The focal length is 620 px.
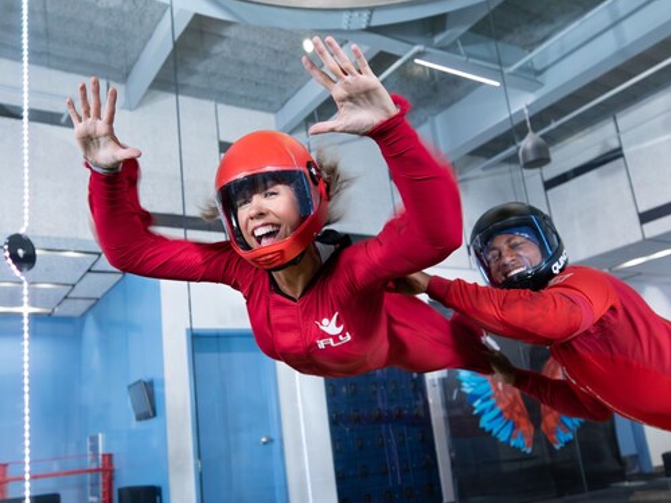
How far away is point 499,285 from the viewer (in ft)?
6.51

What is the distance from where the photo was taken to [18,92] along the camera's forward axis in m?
4.01

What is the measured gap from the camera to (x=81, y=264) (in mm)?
3968

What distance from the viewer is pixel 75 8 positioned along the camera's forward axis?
4.32 m

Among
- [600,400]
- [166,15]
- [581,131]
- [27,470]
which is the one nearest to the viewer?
[600,400]

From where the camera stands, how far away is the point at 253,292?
5.89 feet

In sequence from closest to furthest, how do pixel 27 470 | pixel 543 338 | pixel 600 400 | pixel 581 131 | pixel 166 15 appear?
pixel 543 338
pixel 600 400
pixel 27 470
pixel 166 15
pixel 581 131

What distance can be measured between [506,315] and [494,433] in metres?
3.89

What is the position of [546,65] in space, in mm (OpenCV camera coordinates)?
(1886, -1653, 5652)

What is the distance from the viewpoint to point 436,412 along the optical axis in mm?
5018

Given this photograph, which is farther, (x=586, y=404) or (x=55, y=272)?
(x=55, y=272)

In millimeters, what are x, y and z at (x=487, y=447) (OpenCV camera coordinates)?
(1278, 1654, 5111)

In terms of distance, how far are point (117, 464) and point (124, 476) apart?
0.34 ft

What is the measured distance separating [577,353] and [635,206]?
5.12 metres

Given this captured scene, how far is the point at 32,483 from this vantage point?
143 inches

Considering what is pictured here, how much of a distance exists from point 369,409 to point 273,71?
264 centimetres

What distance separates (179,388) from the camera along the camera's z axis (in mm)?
4506

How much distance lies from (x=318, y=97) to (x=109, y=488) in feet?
9.85

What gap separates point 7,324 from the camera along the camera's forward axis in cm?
374

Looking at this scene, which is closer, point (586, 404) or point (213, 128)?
point (586, 404)

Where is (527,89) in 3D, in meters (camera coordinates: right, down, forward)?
(1.66, -1.39, 5.45)

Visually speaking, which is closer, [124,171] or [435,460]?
[124,171]

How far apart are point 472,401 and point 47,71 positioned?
4203 millimetres
